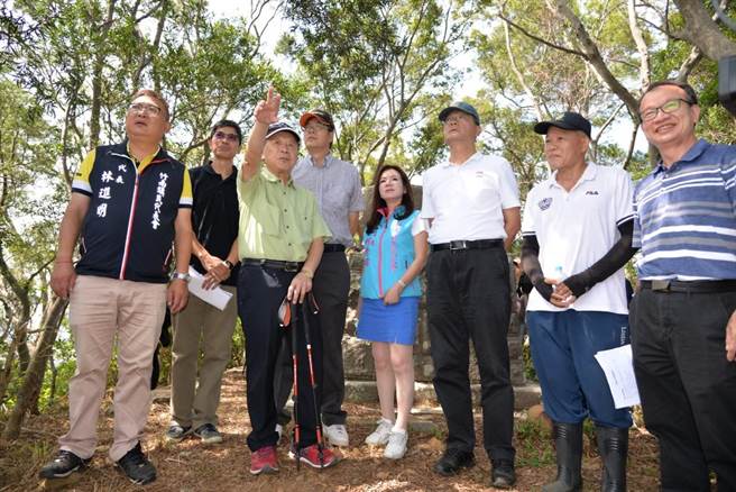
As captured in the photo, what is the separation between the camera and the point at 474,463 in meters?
3.62

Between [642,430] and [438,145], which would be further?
[438,145]

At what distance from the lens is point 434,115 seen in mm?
16750

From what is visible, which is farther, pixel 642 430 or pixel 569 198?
pixel 642 430

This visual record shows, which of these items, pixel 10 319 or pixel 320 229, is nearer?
pixel 320 229

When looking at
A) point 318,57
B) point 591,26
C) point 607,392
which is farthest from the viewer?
point 591,26

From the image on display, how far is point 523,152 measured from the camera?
61.7 feet

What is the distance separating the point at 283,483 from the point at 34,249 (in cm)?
804

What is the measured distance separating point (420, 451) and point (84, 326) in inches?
96.5

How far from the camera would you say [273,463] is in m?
3.37

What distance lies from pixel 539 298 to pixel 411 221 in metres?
1.17

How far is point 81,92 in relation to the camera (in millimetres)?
6312

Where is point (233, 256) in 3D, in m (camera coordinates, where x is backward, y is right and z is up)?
(-3.98, -1.00, -0.08)

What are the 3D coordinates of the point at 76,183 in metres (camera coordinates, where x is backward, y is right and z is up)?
(-3.36, -1.84, 0.39)

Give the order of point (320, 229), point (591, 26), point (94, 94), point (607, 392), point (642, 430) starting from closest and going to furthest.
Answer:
point (607, 392), point (320, 229), point (642, 430), point (94, 94), point (591, 26)

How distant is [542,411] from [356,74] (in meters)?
9.42

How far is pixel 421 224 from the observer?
13.0 feet

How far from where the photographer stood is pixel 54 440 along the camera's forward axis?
4141mm

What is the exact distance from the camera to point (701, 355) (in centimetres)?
244

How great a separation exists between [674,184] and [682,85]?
1.70 ft

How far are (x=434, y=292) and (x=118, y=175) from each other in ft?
7.18

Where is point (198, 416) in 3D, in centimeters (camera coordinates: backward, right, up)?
(-407, -130, -130)

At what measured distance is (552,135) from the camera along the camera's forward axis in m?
3.33
